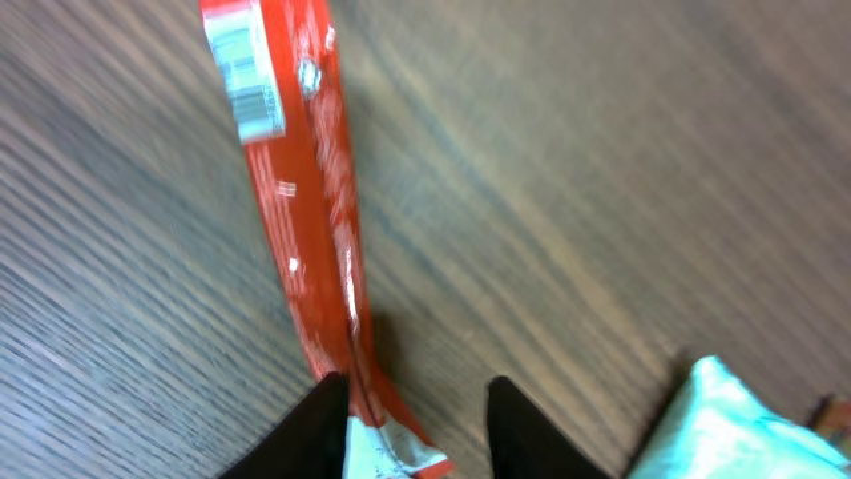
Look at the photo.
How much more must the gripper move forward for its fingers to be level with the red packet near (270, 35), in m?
0.048 meters
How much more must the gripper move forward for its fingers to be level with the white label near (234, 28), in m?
0.049 meters
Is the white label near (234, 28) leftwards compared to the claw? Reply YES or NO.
YES
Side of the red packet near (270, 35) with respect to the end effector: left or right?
left
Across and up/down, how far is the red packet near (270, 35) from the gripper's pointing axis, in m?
left by 0.039 meters, up by 0.073 meters
